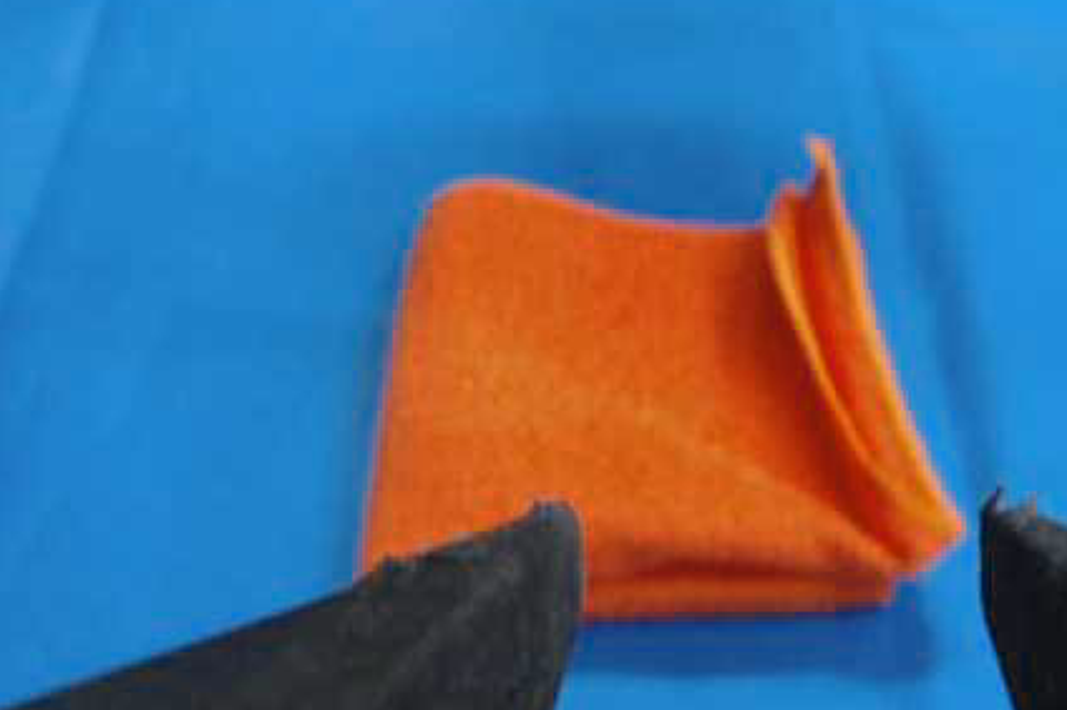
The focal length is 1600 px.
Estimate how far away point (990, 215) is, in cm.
51.9
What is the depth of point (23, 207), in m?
0.502
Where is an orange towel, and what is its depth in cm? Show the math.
Position in the image: (632, 404)
Opposite edges: (380, 429), (892, 367)
Apparent size = √((892 - 380)² + (429 - 367)²) = 516 px
Physical size ≈ 13.6 cm
Depth = focal length · physical size / apparent size = 1600 · 13.6 / 516 = 42.2 cm
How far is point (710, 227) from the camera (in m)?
0.497
